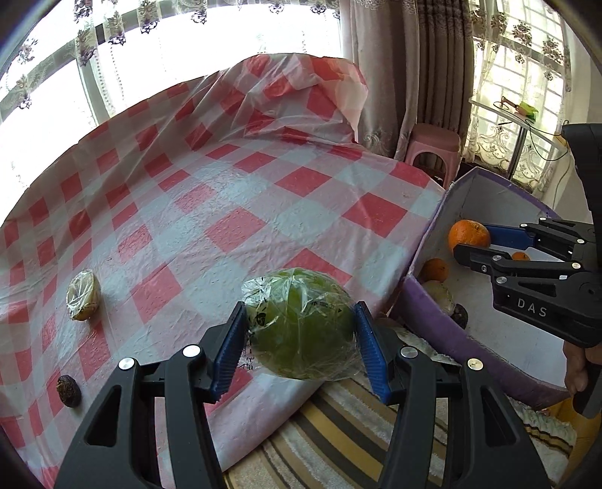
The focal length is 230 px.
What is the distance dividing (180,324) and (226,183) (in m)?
0.217

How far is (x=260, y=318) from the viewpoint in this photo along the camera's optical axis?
0.322 feet

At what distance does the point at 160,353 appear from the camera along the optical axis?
160 millimetres

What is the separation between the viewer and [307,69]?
0.948 ft

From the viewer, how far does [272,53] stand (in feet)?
1.007

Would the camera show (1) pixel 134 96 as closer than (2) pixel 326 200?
No

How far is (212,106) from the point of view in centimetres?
42.3

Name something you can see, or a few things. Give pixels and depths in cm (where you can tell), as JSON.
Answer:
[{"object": "wrapped yellowish fruit", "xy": [82, 297]}, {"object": "box", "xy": [425, 305], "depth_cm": 16.7}, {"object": "dark wrinkled fruit", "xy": [68, 391]}, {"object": "checked table", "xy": [233, 211], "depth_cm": 27.3}]

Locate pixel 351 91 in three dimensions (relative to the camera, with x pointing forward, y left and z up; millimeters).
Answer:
(343, -88, 286)

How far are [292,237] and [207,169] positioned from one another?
0.801 feet

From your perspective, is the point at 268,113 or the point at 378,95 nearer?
the point at 268,113

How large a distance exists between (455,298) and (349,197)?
0.208 meters

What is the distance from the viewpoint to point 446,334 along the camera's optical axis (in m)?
0.154

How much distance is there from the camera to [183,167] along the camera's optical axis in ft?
1.298

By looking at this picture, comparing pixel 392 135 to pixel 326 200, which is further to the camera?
pixel 392 135

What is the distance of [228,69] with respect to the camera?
37.0 centimetres

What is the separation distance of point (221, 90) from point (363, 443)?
0.596 metres

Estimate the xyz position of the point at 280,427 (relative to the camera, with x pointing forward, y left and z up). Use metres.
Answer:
(0.125, 0.015, -0.123)
